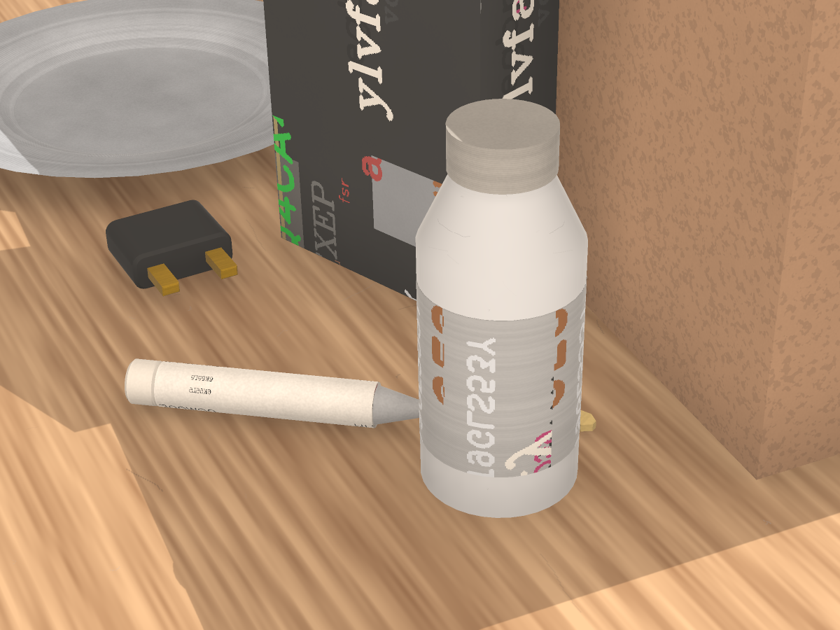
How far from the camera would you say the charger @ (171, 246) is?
approximately 567 mm
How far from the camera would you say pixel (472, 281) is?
approximately 420 mm
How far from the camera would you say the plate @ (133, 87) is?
approximately 704 mm
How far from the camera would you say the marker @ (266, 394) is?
approximately 495 mm
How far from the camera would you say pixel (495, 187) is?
approximately 413 mm
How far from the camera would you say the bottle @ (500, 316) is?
approximately 424 mm
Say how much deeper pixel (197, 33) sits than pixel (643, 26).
approximately 269 mm
